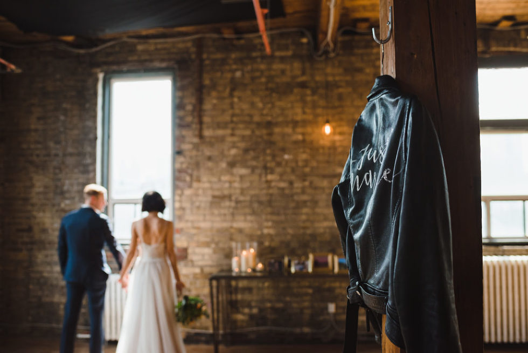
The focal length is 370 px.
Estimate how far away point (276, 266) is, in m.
4.49
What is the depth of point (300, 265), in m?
4.45
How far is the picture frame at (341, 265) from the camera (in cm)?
439.5
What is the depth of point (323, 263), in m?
4.42
